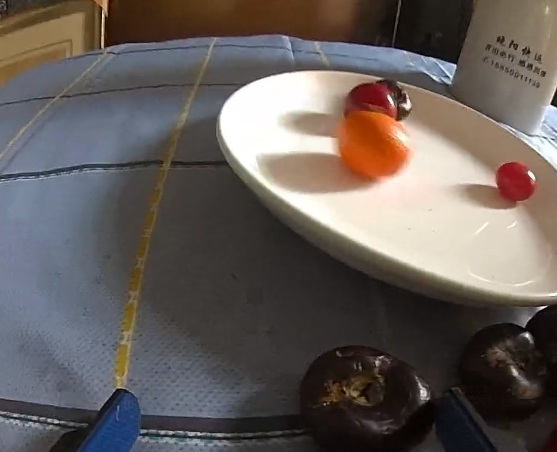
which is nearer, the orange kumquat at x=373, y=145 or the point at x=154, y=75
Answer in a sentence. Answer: Pretty sure it's the orange kumquat at x=373, y=145.
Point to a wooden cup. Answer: I'd need a view that shows the wooden cup, and this one doesn't.
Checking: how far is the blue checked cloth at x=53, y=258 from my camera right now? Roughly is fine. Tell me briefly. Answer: Around 6 inches.
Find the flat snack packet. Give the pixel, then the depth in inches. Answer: I'd need a view that shows the flat snack packet, and this one doesn't.
